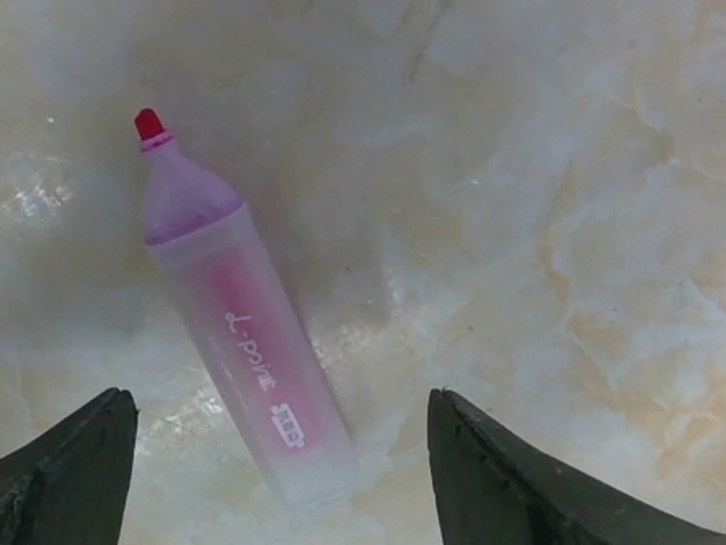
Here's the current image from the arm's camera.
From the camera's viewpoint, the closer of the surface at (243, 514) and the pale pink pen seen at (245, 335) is the pale pink pen seen at (245, 335).
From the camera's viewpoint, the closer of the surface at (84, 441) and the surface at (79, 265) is the surface at (84, 441).
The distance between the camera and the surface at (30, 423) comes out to 6.5 inches.
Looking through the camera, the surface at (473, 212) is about 6.7 inches away.
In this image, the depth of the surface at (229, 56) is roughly 5.7 inches.
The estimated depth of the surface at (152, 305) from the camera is 6.3 inches.
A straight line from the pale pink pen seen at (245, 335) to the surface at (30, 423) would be 2.4 inches long.
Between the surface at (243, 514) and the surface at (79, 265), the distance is 3.2 inches.
